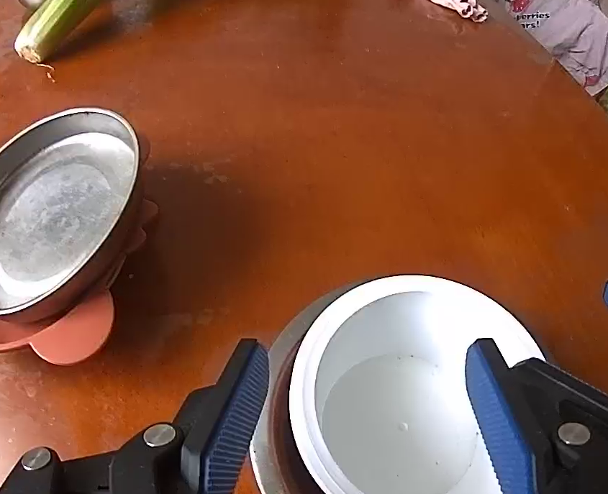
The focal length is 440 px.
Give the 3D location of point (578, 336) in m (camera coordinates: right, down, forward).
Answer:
(0.178, 0.061, 0.246)

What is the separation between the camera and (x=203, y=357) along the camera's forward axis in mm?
218

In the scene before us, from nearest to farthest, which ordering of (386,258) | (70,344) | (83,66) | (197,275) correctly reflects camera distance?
(70,344) < (197,275) < (386,258) < (83,66)

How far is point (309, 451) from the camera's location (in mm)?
140

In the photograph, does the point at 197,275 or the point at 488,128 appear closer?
the point at 197,275

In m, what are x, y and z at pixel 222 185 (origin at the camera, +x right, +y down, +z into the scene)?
(-0.055, -0.040, 0.291)

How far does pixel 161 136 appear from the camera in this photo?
315 mm

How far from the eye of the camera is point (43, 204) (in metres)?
0.235

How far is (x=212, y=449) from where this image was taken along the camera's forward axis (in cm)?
7.9

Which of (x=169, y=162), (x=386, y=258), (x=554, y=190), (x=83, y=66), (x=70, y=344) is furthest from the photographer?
(x=83, y=66)

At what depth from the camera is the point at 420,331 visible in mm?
197

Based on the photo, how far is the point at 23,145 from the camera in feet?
0.800

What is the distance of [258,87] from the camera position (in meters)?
0.367

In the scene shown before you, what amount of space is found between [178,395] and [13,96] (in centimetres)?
32.5

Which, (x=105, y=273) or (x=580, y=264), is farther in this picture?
(x=580, y=264)

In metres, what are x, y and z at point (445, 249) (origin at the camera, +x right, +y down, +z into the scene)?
(0.092, 0.002, 0.280)

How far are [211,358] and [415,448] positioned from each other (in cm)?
10.9

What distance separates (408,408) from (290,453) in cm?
7.1

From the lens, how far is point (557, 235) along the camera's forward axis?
0.987 feet

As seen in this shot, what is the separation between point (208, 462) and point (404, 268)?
209 mm

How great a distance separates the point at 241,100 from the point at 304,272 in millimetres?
175

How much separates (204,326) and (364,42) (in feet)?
1.190

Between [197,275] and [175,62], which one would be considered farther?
[175,62]
